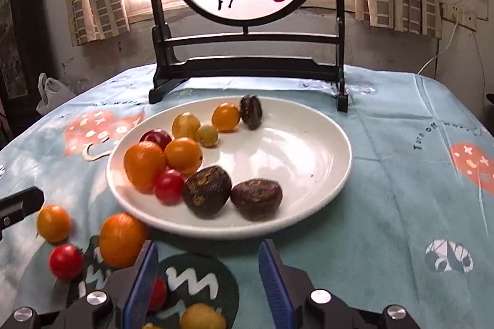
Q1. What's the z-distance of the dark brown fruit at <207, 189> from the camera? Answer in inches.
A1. 8.4 inches

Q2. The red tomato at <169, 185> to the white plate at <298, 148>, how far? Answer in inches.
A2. 6.2 inches

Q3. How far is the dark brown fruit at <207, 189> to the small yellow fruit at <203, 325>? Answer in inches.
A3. 4.3 inches

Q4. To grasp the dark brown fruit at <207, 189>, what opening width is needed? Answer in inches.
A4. 1.7 inches

